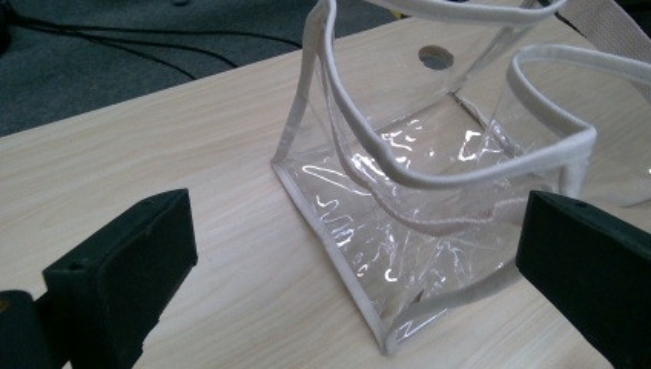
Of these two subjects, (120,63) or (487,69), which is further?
(120,63)

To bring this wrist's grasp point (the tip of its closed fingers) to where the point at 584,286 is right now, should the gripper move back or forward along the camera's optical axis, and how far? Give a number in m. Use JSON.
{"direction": "back", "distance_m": 0.048}

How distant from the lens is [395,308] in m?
0.279

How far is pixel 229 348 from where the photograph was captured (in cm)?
25.2

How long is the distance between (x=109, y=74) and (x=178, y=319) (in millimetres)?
1268

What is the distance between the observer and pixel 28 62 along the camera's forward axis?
1.191 meters

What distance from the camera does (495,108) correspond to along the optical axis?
409mm

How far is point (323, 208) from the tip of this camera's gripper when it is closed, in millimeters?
205

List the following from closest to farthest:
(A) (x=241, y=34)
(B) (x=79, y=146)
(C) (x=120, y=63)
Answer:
1. (B) (x=79, y=146)
2. (C) (x=120, y=63)
3. (A) (x=241, y=34)

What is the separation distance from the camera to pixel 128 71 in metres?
1.221

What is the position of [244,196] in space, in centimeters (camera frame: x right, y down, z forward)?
(-7.7, 1.1, 31.7)

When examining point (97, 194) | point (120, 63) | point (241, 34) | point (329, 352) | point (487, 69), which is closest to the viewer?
point (329, 352)

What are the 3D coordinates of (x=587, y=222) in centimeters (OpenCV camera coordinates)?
(5.1, 0.7, 6.5)

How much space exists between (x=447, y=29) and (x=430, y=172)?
0.261 metres

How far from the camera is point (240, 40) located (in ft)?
4.479

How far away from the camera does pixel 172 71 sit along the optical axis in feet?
4.087

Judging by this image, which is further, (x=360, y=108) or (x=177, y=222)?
(x=360, y=108)

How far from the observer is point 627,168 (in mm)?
392

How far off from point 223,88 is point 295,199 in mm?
165

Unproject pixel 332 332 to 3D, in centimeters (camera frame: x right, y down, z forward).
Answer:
(0.5, 11.8, 26.5)

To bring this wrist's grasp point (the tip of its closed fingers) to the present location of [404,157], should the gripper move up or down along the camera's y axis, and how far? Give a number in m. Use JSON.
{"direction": "up", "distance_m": 0.036}

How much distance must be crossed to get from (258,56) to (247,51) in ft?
0.165

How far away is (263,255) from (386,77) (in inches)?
10.54

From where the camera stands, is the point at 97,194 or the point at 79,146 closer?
the point at 97,194

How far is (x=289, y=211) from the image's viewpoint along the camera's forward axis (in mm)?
314

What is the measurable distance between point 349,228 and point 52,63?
1.431m

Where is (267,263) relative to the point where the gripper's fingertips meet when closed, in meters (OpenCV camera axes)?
(-0.059, 0.060, 0.173)
